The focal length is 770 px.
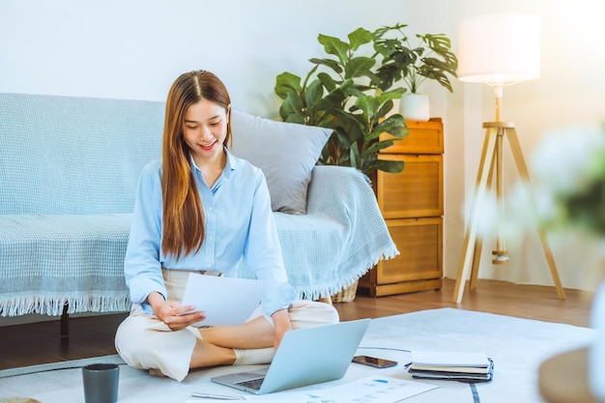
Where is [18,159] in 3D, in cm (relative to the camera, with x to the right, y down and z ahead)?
(-95, -14, 255)

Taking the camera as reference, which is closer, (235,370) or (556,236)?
(556,236)

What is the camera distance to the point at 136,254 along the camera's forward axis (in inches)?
77.5

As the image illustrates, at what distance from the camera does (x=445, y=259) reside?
4.44 m

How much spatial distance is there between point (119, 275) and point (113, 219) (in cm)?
27

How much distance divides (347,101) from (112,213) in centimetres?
156

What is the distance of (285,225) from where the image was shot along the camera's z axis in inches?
103

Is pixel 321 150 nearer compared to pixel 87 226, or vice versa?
pixel 87 226

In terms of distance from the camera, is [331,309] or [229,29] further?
[229,29]

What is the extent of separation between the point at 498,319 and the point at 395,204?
0.95 metres

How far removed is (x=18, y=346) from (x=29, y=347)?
0.15 ft

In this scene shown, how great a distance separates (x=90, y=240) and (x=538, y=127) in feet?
8.56

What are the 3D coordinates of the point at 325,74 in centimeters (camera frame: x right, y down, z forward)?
(10, -58, 352)

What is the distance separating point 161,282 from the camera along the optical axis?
6.43 feet

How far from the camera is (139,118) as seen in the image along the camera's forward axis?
289cm

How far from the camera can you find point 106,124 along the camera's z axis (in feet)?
9.21

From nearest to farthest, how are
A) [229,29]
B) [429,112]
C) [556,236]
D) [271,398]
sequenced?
[556,236] < [271,398] < [229,29] < [429,112]

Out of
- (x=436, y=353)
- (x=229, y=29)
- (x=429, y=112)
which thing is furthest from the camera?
(x=429, y=112)

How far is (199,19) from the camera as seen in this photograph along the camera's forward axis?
3.43 m

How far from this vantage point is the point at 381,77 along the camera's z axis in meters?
3.77

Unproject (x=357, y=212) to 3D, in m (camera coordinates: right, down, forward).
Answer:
(0.20, 0.04, 2.82)

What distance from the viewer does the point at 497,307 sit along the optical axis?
323cm

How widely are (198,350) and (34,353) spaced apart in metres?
0.72
